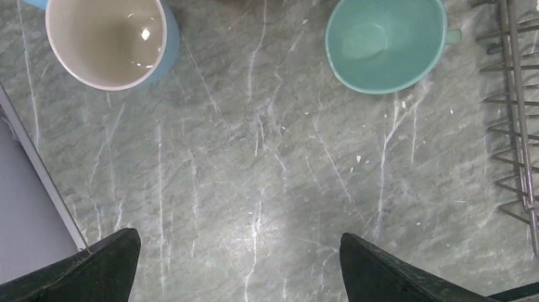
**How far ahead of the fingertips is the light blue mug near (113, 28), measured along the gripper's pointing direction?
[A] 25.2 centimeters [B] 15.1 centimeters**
A

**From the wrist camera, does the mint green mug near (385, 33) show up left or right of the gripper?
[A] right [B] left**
A

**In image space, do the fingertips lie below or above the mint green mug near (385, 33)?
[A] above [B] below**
B

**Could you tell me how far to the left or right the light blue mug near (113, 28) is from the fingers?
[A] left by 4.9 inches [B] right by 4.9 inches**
A

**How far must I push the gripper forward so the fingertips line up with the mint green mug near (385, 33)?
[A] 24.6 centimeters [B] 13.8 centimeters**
A

